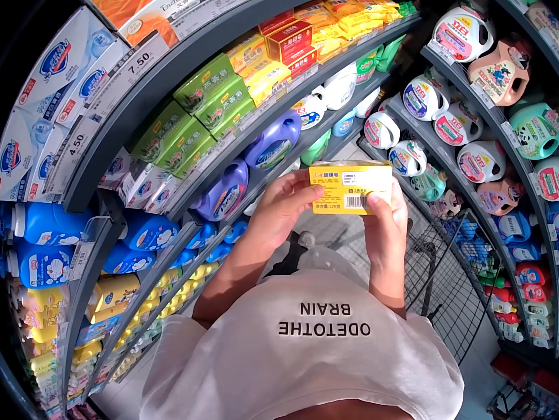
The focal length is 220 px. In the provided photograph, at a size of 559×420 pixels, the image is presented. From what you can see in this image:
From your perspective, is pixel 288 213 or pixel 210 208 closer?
pixel 288 213

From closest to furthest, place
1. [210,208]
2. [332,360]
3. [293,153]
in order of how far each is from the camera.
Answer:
[332,360] < [210,208] < [293,153]

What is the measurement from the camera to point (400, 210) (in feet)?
0.80

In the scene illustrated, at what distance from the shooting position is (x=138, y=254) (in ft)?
1.57

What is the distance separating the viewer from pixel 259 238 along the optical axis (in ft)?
0.89

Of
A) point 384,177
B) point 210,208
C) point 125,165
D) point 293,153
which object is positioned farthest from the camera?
point 293,153

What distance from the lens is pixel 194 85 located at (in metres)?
0.26

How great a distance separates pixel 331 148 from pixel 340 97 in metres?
0.49

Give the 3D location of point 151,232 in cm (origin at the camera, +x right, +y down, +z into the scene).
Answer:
(-30.9, 5.0, 44.7)

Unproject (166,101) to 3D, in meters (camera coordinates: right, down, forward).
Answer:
(-0.162, -0.154, 0.246)

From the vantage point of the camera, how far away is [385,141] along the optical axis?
1.06 meters

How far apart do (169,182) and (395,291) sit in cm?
44.4

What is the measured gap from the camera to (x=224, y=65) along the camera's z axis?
0.26m

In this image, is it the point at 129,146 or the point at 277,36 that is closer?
the point at 129,146

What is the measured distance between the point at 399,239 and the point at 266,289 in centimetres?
17.4

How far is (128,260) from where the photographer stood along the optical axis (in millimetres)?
455

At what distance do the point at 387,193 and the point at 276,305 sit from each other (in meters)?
0.18

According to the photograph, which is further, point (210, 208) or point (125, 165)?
point (210, 208)

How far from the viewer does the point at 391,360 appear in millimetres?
159

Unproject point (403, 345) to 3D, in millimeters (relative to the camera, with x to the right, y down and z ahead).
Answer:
(134, 148, 172)

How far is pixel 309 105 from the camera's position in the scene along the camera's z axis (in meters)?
0.69

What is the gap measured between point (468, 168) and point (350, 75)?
2.250 ft

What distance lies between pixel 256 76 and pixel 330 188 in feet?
0.95
